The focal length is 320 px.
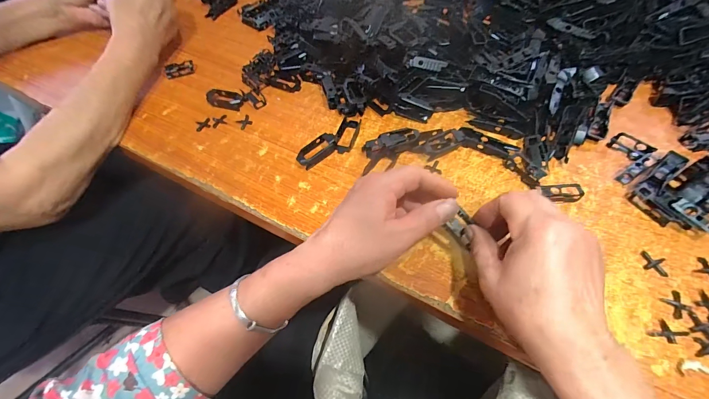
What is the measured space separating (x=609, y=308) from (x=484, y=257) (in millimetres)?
122

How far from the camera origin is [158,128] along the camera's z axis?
41.6 centimetres

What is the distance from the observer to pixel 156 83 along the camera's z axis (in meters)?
0.467

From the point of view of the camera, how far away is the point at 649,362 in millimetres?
244

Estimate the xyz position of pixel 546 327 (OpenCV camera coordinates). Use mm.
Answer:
(117, 78, 197)

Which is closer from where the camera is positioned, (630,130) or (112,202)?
(630,130)

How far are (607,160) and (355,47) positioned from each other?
0.329 meters

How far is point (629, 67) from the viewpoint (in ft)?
1.327

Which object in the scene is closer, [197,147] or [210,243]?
[197,147]

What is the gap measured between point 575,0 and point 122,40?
60.9 centimetres

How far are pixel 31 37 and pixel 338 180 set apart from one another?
588 mm

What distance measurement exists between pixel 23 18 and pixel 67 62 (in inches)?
3.33

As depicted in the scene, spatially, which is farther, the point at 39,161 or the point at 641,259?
the point at 39,161

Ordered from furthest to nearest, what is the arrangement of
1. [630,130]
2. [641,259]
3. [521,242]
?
[630,130]
[641,259]
[521,242]

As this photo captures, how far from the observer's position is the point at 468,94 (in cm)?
39.3

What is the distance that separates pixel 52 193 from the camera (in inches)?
13.69

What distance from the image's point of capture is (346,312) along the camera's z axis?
395 mm

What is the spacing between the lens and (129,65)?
0.412 meters

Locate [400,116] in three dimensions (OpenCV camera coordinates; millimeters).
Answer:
(57, -105, 407)

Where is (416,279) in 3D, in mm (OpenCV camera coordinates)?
(55, 71, 289)

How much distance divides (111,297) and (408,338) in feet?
1.680

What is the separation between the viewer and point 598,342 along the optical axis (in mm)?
192

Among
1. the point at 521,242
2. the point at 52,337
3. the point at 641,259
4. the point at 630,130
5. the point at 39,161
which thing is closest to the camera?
the point at 521,242
